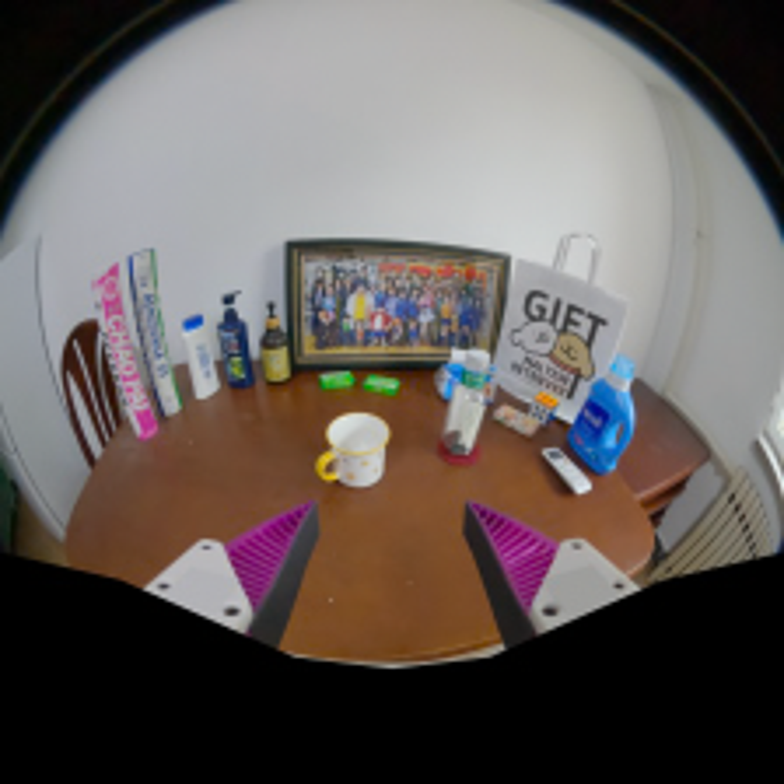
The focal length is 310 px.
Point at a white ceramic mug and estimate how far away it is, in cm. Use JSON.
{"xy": [355, 449], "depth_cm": 43.3}
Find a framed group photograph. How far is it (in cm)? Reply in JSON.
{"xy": [397, 302], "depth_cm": 77.1}
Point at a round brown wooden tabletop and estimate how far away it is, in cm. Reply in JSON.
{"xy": [351, 526], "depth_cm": 41.9}
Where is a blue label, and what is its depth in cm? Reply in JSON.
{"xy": [603, 425], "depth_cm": 51.3}
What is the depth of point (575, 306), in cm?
57.4
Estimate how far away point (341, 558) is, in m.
0.371
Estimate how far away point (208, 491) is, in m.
0.429
